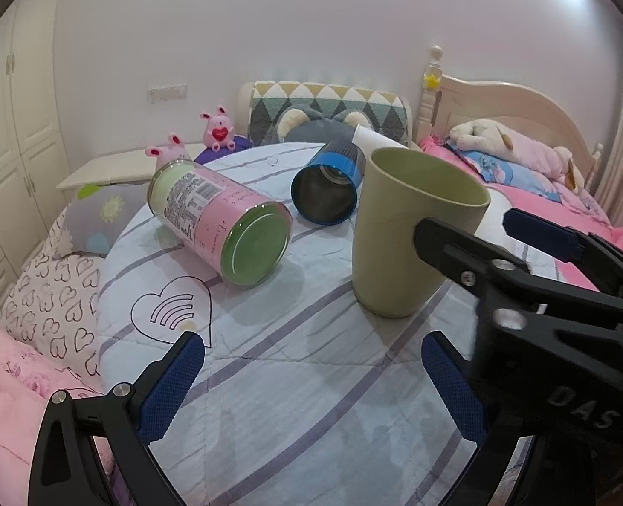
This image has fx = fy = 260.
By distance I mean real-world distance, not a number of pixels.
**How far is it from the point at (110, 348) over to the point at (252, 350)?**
about 10.4 cm

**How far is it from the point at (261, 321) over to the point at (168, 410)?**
about 9.9 cm

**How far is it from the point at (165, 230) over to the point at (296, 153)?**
about 25.9 cm

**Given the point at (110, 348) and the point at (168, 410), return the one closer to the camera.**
the point at (168, 410)

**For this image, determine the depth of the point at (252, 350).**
about 14.9 cm

